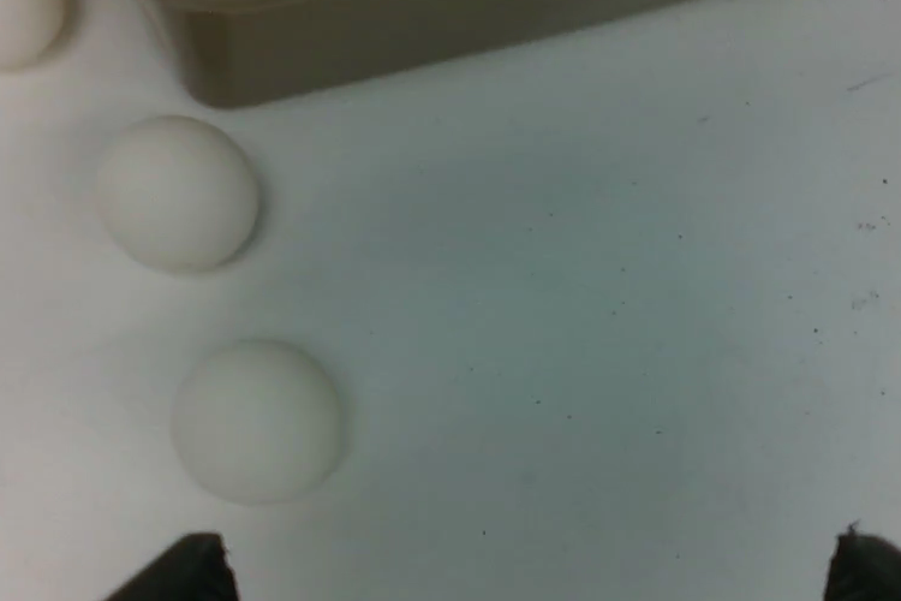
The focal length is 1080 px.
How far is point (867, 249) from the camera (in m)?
0.39
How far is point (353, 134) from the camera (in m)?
0.34
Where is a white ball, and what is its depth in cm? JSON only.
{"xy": [175, 176], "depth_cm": 28.6}
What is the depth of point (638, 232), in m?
0.36
